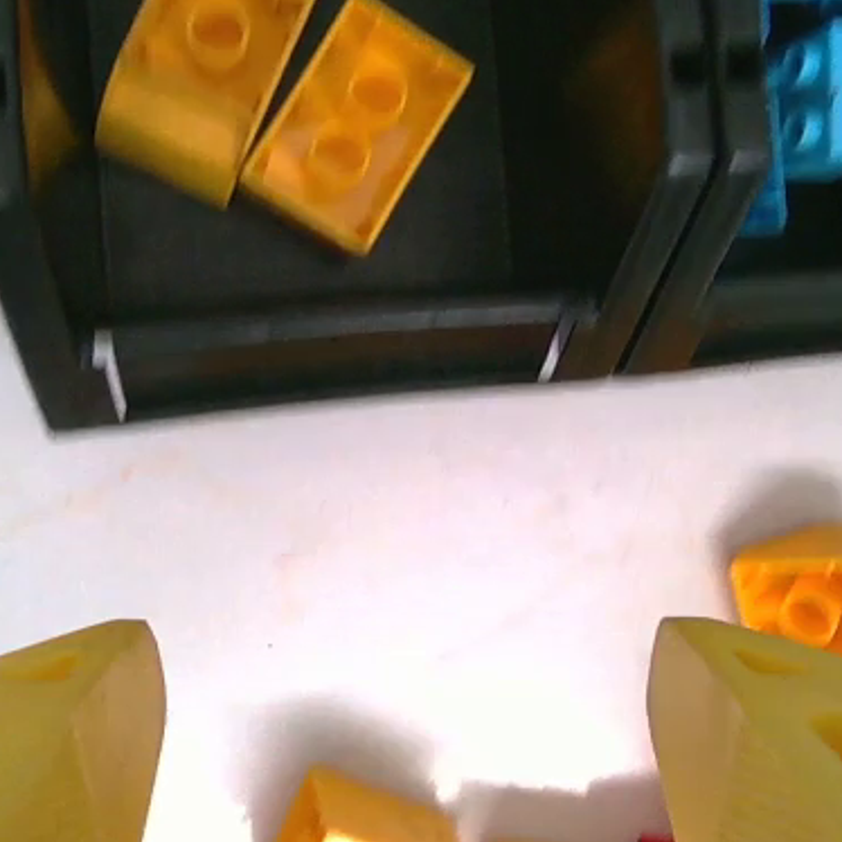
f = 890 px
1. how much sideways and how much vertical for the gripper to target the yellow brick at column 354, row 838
10 mm to the left and 104 mm down
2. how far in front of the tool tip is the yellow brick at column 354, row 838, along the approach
52 mm
